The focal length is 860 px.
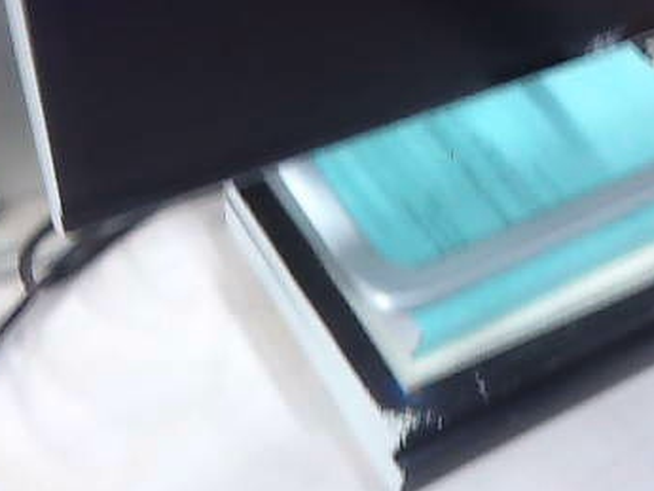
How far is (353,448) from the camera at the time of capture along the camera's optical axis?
1.521ft

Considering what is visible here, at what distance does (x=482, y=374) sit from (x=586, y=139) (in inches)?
6.13

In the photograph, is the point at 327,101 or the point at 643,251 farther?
the point at 643,251

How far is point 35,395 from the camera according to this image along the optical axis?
1.516 ft

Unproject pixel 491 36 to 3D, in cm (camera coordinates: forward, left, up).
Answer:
(35.4, -6.8, 8.6)

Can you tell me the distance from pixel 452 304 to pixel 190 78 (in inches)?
7.39

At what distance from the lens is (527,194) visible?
463mm

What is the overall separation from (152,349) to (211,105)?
22.6cm

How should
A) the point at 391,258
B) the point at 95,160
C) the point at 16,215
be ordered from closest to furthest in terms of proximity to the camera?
the point at 95,160 → the point at 391,258 → the point at 16,215

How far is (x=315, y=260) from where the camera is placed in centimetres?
47.5

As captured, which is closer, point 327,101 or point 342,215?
point 327,101

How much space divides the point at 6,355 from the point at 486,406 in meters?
0.26

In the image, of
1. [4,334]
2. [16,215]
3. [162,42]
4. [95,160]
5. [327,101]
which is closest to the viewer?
[162,42]

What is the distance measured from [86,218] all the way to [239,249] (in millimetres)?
230

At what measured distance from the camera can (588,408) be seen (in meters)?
0.50

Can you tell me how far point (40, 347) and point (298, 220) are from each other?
0.16 m

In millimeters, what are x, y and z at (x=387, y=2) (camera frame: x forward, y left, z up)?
(302, -21, 85)

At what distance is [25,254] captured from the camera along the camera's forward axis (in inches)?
20.07

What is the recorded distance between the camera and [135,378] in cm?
47.4

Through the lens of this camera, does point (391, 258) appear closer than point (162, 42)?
No

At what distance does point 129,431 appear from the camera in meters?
0.46

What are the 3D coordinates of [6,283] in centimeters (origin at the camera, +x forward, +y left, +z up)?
(50.2, 18.0, -2.2)

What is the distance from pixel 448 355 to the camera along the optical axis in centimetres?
43.0
